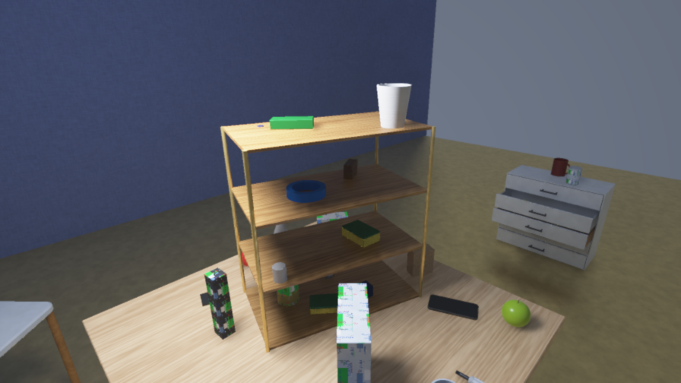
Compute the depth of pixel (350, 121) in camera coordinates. 39.3 inches
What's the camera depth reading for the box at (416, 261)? 47.1 inches
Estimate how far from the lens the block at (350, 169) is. 41.9 inches
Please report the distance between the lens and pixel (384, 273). 48.1 inches
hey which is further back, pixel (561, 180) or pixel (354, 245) pixel (561, 180)
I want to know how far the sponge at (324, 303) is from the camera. 41.2 inches
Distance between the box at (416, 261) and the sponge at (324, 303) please 13.6 inches
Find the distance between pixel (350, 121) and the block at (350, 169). 5.6 inches
